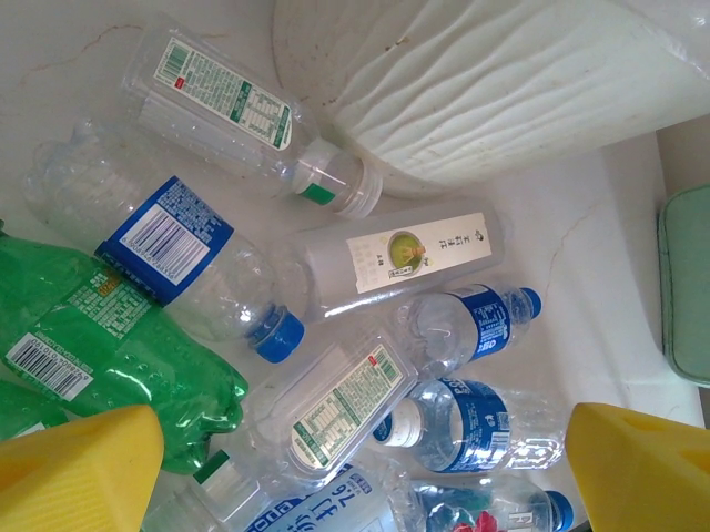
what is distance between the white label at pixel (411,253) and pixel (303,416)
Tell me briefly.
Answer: Close to 12.0 centimetres.
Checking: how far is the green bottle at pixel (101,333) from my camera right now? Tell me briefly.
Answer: Looks like 18.3 centimetres.
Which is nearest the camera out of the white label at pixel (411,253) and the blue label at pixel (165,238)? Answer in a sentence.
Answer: The blue label is nearer.
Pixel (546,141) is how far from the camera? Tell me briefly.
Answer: 23.0 centimetres from the camera.
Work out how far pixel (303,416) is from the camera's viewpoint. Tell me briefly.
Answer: 22.7 centimetres or so.
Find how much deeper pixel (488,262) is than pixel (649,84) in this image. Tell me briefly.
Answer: 15.2 centimetres, approximately.
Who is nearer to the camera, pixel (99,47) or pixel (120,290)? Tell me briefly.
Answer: Should be pixel (120,290).
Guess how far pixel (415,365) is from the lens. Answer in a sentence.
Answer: It's roughly 28.3 centimetres from the lens.
